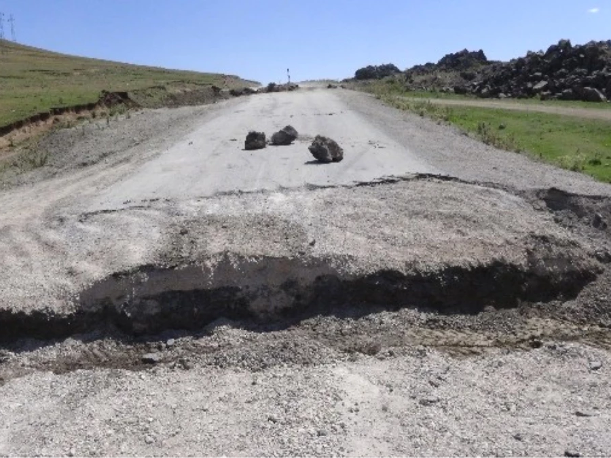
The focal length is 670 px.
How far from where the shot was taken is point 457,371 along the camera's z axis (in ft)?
25.7

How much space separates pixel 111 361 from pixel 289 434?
9.57ft

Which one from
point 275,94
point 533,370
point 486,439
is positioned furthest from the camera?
point 275,94

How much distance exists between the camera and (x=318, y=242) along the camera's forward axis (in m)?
9.89

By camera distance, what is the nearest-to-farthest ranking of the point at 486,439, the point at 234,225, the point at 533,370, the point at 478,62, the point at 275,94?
the point at 486,439 → the point at 533,370 → the point at 234,225 → the point at 275,94 → the point at 478,62

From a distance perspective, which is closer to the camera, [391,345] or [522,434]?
[522,434]

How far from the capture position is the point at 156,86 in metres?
52.7

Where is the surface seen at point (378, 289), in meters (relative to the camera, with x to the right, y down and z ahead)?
(0.99, 0.82, 9.27)

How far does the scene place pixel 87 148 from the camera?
71.3 feet

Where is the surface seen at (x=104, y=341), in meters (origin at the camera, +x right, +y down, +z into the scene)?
(-2.63, 1.47, 8.69)

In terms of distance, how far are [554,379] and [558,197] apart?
5.19m

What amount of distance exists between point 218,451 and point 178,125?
21.3 meters

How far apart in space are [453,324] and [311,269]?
6.63 ft

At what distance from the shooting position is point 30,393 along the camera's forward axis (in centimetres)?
766

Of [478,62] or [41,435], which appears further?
[478,62]

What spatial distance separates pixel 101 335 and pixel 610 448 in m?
6.04

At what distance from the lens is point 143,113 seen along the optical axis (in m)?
32.1

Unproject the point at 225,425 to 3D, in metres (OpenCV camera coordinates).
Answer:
(-0.82, 2.00, 6.81)

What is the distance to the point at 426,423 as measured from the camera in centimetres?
673

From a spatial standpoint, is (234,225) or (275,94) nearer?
(234,225)

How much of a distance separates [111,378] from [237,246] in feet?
9.04

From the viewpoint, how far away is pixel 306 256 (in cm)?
949

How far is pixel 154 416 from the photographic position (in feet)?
23.0
